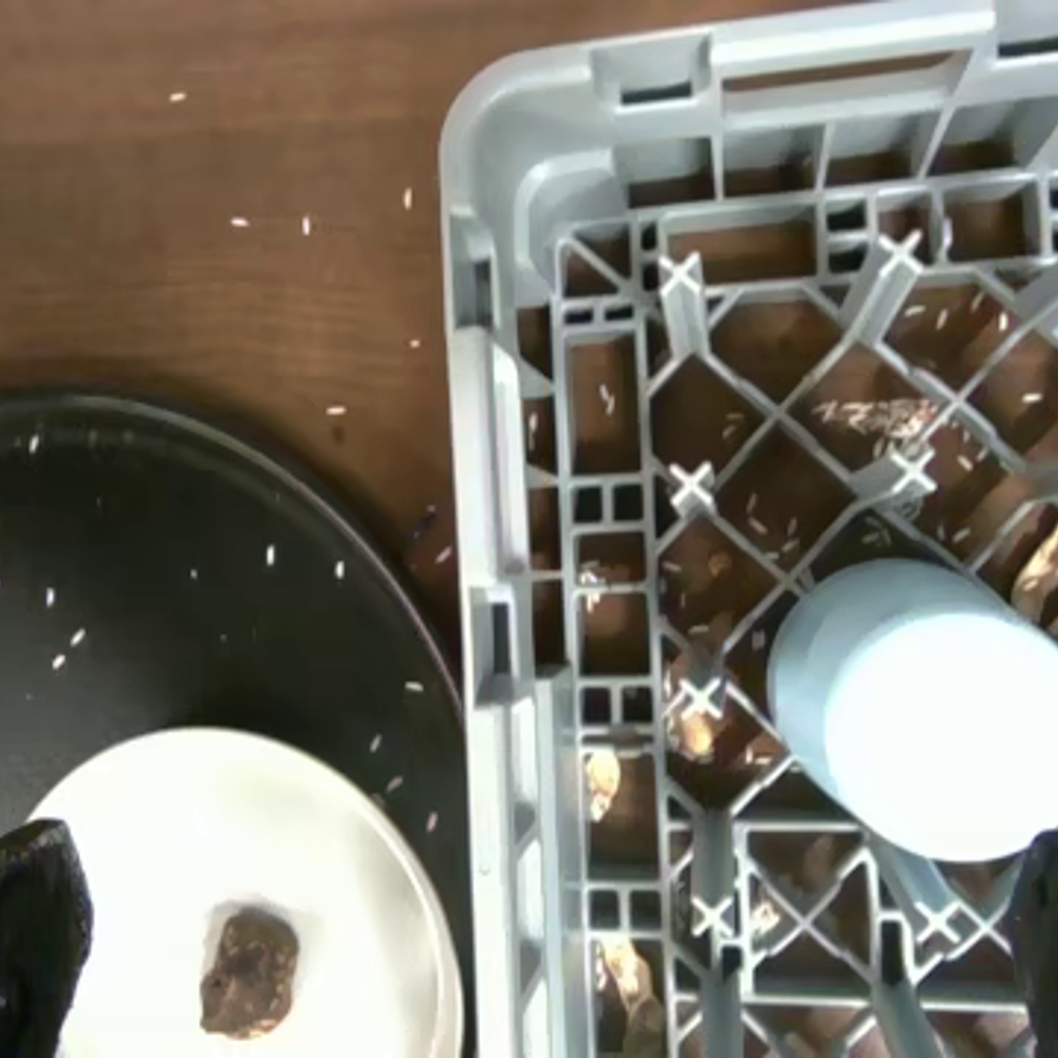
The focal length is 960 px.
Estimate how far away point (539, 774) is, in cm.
27.3
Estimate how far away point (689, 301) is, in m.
0.256
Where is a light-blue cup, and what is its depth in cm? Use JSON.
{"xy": [933, 703], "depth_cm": 20.8}
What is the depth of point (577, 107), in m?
0.255
